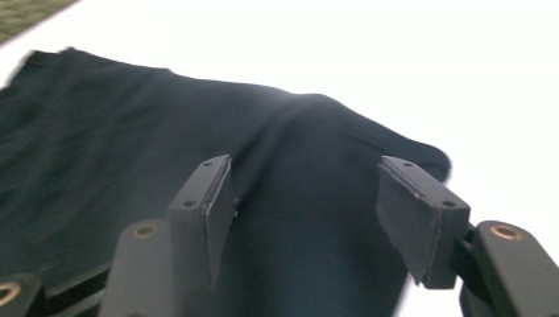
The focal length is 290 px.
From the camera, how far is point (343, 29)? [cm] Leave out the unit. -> 26.1
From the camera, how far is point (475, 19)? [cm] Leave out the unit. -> 24.1
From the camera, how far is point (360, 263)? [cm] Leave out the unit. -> 13.1
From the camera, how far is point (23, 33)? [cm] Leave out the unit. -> 35.1
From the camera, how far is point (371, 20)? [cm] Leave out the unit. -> 26.3
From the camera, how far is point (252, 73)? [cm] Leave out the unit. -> 24.0
